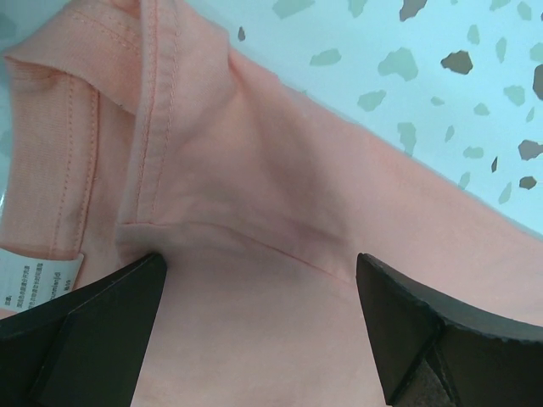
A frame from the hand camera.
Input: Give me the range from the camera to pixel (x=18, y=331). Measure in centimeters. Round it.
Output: 7 cm.
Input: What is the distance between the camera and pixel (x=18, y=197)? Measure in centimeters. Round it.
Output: 12 cm.
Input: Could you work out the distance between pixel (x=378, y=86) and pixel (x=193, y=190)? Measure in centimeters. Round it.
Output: 10 cm.
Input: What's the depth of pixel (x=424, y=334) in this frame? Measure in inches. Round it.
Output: 3 in.
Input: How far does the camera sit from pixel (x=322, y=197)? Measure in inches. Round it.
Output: 6 in.
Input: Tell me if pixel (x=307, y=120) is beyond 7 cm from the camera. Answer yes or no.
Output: Yes.
